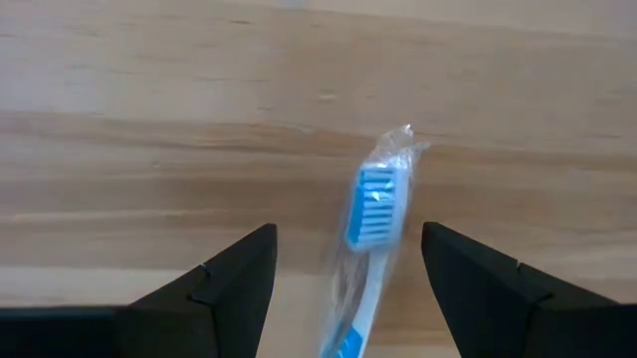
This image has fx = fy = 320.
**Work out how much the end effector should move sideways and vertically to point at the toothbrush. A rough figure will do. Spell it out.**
One centimetre right, then one centimetre up.

